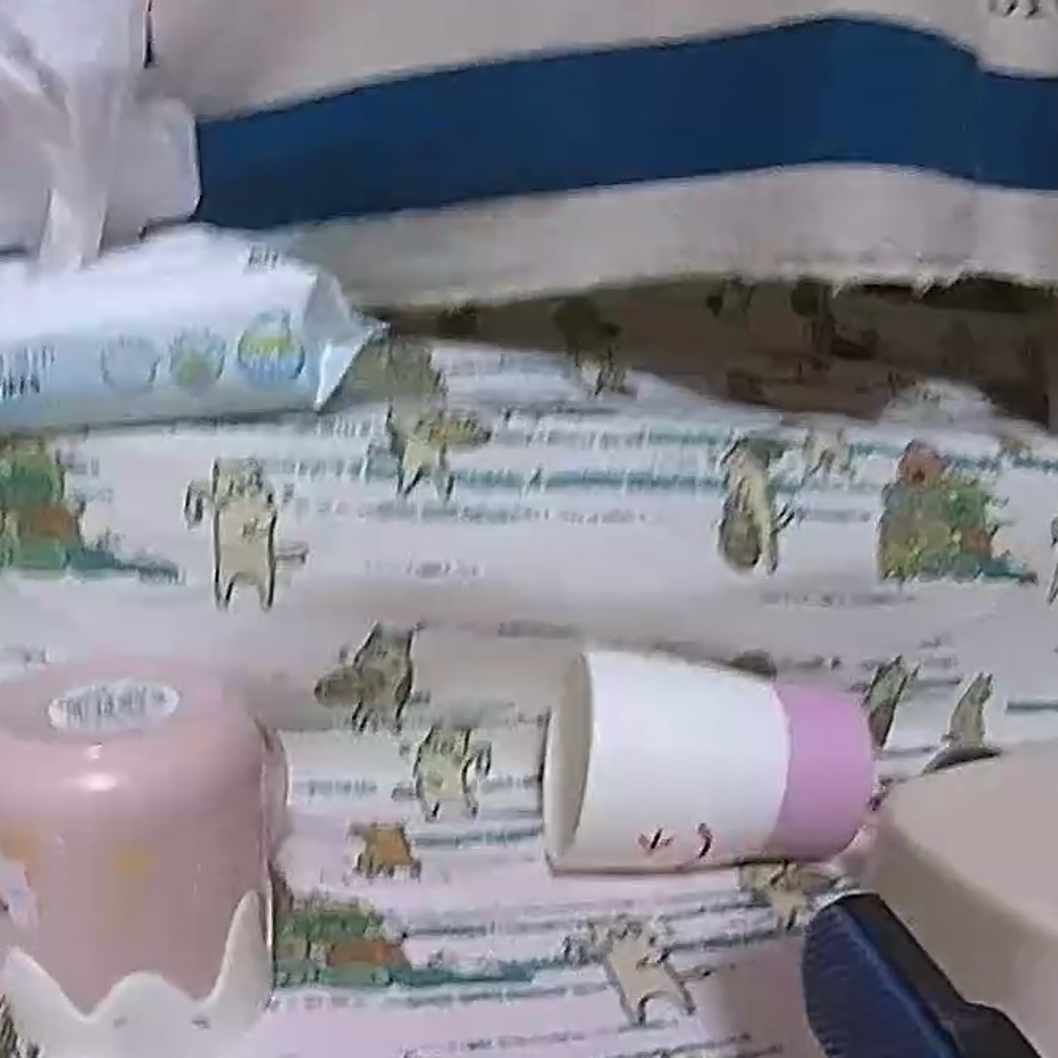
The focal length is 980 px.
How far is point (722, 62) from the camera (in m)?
0.343
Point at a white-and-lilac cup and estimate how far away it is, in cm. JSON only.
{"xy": [709, 784], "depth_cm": 30.1}
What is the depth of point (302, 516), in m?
0.342
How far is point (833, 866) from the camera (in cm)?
32.8
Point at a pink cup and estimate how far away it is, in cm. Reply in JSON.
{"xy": [122, 839], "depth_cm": 21.6}
